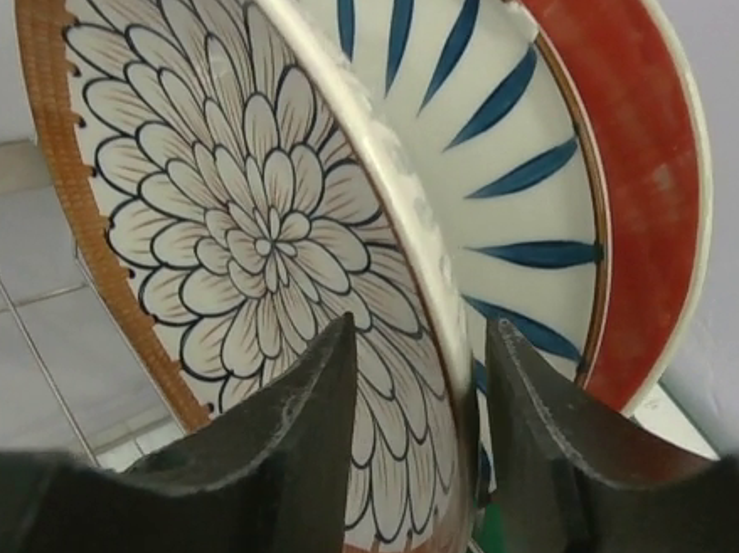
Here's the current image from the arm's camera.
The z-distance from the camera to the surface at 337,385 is 11.9 centimetres.
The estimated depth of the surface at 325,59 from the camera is 11.3 centimetres.
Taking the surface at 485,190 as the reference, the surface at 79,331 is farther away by 25.1 centimetres.
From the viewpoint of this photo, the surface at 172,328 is 25.5 centimetres away.
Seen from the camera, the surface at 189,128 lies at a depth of 21.7 centimetres.
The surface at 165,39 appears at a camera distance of 19.7 centimetres.
